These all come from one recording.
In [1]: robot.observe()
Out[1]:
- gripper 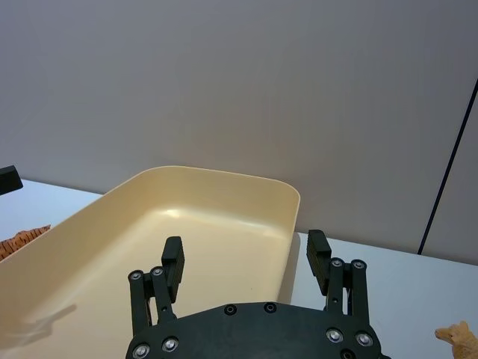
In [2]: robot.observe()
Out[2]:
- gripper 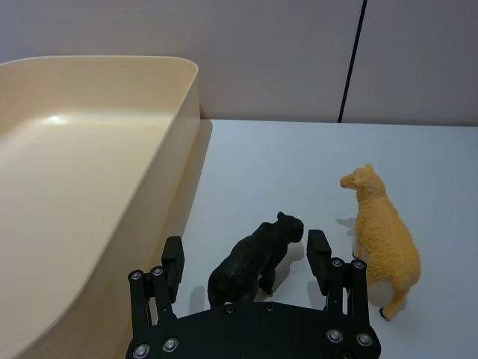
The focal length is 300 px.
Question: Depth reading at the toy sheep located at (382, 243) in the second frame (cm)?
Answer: 17.6 centimeters.

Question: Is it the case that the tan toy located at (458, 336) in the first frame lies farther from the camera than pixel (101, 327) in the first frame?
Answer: No.

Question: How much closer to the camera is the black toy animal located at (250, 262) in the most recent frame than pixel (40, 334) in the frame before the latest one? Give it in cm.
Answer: 12.1 centimeters.

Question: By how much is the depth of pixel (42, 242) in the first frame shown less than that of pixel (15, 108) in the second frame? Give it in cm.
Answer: 5.3 centimeters.

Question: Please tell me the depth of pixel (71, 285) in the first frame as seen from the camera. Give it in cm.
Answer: 34.1 centimeters.

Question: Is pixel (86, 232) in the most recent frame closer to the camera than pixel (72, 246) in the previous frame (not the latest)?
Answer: Yes.

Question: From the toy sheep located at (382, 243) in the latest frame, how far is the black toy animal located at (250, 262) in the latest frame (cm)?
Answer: 8.1 centimeters.

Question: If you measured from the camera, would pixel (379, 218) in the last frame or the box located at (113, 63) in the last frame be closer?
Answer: Pixel (379, 218) in the last frame.

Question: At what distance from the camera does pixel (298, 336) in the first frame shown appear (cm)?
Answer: 10.3 centimeters.

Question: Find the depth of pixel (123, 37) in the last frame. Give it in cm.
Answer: 34.2 centimeters.

